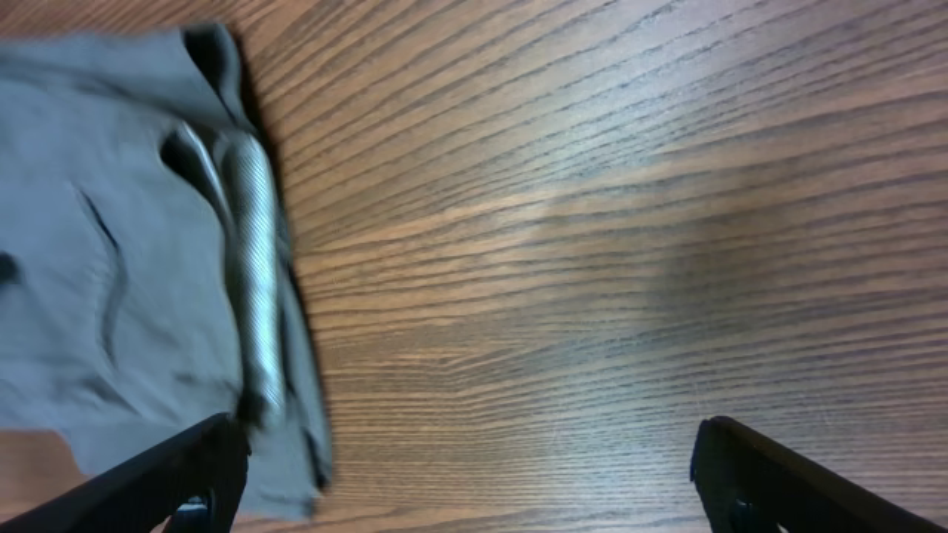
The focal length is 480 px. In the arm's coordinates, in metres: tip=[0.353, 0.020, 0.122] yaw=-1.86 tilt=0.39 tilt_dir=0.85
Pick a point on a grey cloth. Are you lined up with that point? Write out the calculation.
Grey cloth: at (126, 123)
Where the gripper would land: (576, 269)
Offset right in the picture: about -0.237 m
Offset up in the picture: about 0.064 m
Picture right, in the arm's axes = (cos(yaw), sin(yaw)) = (cos(-1.86), sin(-1.86)) = (-0.285, -0.958)
Picture up, in the arm's axes = (-sin(yaw), cos(yaw)) = (0.958, -0.285)
Move = offset right * picture right + offset up * picture up = -0.237 * (-0.285, -0.958) + 0.064 * (0.958, -0.285) = (0.129, 0.209) m
Target = tip + move = (0.353, 0.020) + (0.129, 0.209) = (0.482, 0.229) m
Length of the move = sqrt(0.129^2 + 0.209^2) = 0.246 m
Lined up (within 0.02 m)? 0.246 >= 0.02, so no
